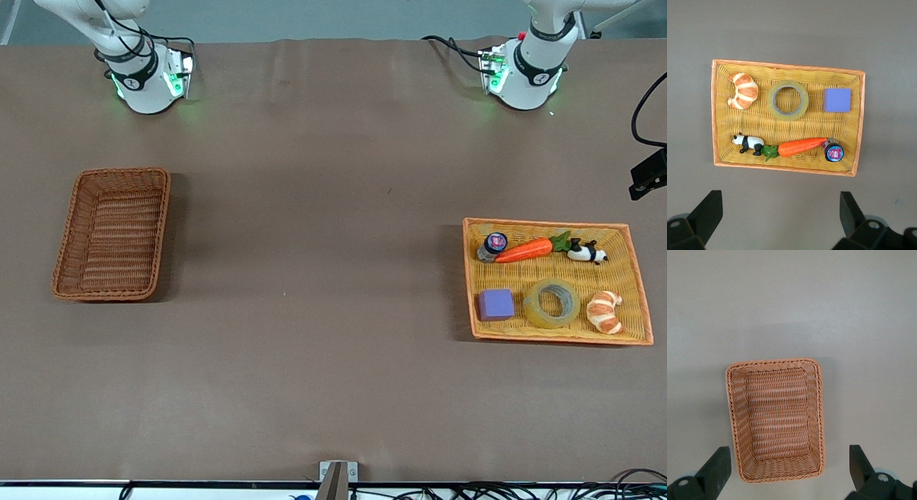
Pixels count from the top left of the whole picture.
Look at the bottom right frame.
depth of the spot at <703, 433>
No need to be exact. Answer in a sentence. The spot at <703, 433> has a depth from the camera of 24 inches.
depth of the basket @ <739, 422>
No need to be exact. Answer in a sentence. The basket @ <739, 422> has a depth from the camera of 22 inches.
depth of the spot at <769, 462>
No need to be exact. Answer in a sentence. The spot at <769, 462> has a depth from the camera of 24 inches.
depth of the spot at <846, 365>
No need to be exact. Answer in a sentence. The spot at <846, 365> has a depth from the camera of 22 inches.
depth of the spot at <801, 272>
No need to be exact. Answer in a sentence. The spot at <801, 272> has a depth from the camera of 21 inches.
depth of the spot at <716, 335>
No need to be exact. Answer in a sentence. The spot at <716, 335> has a depth from the camera of 22 inches.
